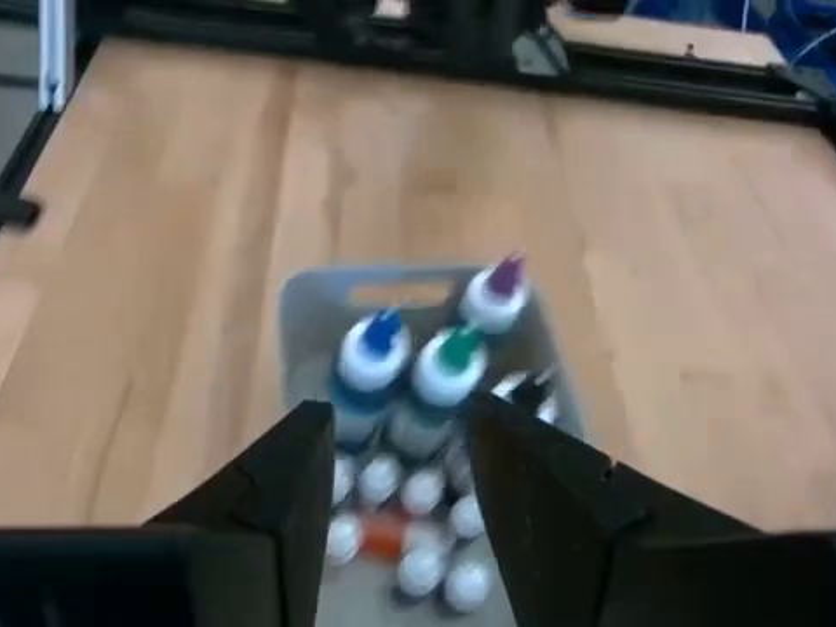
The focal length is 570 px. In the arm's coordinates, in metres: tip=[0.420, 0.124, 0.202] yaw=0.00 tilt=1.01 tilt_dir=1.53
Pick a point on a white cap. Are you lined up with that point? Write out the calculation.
White cap: at (471, 575)
Where the gripper would land, going straight down: (341, 613)
Error right in the picture ~ 0.063 m
Error up in the picture ~ 0.016 m
Picture right, in the arm's axes = (cos(yaw), sin(yaw)) = (cos(0.00), sin(0.00)) = (1.000, 0.000)
Picture up, in the arm's axes = (-sin(yaw), cos(yaw)) = (0.000, 1.000)
Move = error right * picture right + error up * picture up = 0.063 * (1.000, 0.000) + 0.016 * (0.000, 1.000) = (0.063, 0.016) m
Target = tip + move = (0.420, 0.124) + (0.063, 0.016) = (0.483, 0.140) m
Length of the move = sqrt(0.063**2 + 0.016**2) = 0.065 m
Lined up (within 0.02 m)? 0.065 >= 0.02, so no
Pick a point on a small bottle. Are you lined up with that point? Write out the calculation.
Small bottle: at (497, 293)
Where the gripper would land, going straight down: (341, 613)
Error right in the picture ~ 0.068 m
Error up in the picture ~ 0.123 m
Picture right, in the arm's axes = (cos(yaw), sin(yaw)) = (cos(0.00), sin(0.00)) = (1.000, 0.000)
Picture up, in the arm's axes = (-sin(yaw), cos(yaw)) = (0.000, 1.000)
Move = error right * picture right + error up * picture up = 0.068 * (1.000, 0.000) + 0.123 * (0.000, 1.000) = (0.068, 0.123) m
Target = tip + move = (0.420, 0.124) + (0.068, 0.123) = (0.488, 0.247) m
Length of the move = sqrt(0.068**2 + 0.123**2) = 0.141 m
Lined up (within 0.02 m)? 0.141 >= 0.02, so no
